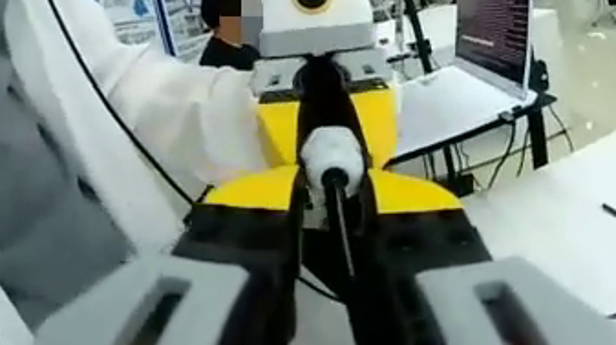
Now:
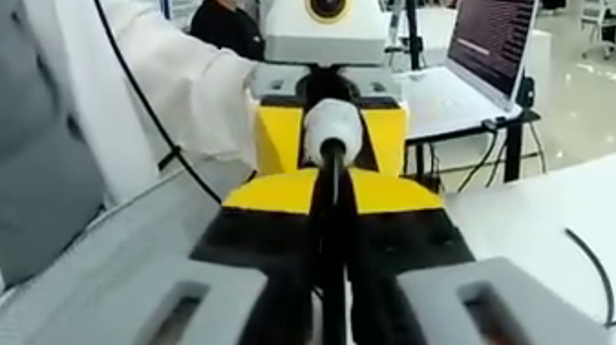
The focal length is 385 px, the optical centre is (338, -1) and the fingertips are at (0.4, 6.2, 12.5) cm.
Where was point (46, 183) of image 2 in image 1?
[67, 250]
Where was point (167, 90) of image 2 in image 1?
[176, 123]
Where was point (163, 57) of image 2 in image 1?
[168, 89]
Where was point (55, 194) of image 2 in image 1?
[78, 259]
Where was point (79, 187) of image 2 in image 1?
[100, 248]
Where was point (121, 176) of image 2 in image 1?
[142, 231]
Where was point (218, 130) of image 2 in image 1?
[231, 149]
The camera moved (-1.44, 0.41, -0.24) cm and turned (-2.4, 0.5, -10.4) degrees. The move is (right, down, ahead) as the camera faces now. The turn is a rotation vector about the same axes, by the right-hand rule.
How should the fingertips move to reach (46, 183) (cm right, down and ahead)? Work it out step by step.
Same point in image 1: (67, 250)
Lens distortion: too large to triangulate
Estimated depth ≈ 16.8 cm
Right of the camera ≈ -18.3 cm
Down from the camera ≈ 11.6 cm
From the fingertips = (right, down, depth) - fingertips = (-18.3, 11.6, 16.8) - (0.4, 6.2, 12.5) = (-18.7, 5.4, 4.3) cm
Would the fingertips close on that exact spot? no
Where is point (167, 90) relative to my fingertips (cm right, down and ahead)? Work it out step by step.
Same point in image 1: (176, 123)
Lens distortion: too large to triangulate
Estimated depth ≈ 32.3 cm
Right of the camera ≈ -15.8 cm
Down from the camera ≈ 8.4 cm
From the fingertips = (right, down, depth) - fingertips = (-15.8, 8.4, 32.3) - (0.4, 6.2, 12.5) = (-16.2, 2.2, 19.8) cm
Would the fingertips close on that exact spot? no
